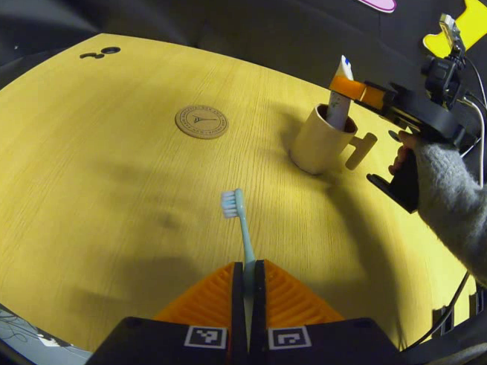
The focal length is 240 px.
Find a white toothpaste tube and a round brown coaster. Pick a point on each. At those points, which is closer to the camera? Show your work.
White toothpaste tube: at (340, 99), depth ≈ 33.4 cm
Round brown coaster: at (202, 121), depth ≈ 41.3 cm
Compare the depths: 33.4 < 41.3
Closer to the camera: white toothpaste tube
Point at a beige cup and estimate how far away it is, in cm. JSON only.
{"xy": [319, 140], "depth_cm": 36.1}
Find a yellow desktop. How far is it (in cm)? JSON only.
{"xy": [73, 186], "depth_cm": 25.1}
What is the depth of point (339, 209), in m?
0.366
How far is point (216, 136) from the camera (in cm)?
39.7
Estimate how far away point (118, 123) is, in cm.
35.0
